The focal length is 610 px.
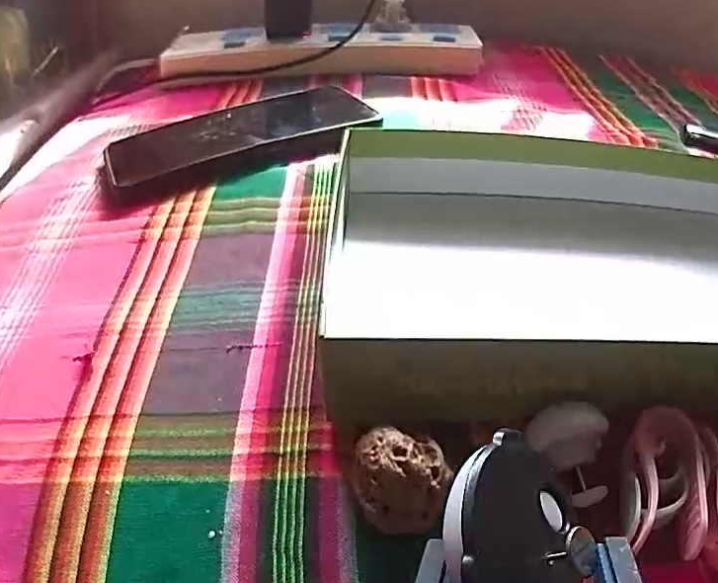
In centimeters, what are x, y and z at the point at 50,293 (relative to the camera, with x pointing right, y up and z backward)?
(-14.4, 0.5, -25.7)

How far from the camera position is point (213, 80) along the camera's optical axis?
0.461m

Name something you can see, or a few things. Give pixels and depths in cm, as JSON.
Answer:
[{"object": "black disc", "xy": [516, 556], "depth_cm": 10.0}, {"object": "dark phone", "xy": [239, 133], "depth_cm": 34.4}, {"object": "white knob", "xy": [567, 427], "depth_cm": 16.2}, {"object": "power strip", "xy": [418, 56], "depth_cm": 45.6}, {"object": "brown rough stone", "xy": [399, 479], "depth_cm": 14.6}]

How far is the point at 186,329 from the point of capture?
0.762 feet

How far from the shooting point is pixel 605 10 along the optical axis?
560 mm

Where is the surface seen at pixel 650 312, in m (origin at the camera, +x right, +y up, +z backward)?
(0.118, -0.006, -0.229)

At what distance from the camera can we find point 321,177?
0.320 m

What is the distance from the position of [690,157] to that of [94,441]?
0.297 meters

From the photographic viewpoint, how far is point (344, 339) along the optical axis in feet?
0.558

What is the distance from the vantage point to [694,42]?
0.563 metres

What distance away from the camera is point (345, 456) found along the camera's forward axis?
18.2 cm

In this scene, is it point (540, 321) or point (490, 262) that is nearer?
point (540, 321)

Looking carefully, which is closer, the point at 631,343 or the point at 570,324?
the point at 631,343

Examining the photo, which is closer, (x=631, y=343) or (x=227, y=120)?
(x=631, y=343)

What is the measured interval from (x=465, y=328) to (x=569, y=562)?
123 millimetres

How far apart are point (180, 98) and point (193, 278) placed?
242 mm

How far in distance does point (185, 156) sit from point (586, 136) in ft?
0.813

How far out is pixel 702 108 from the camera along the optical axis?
46.2 cm
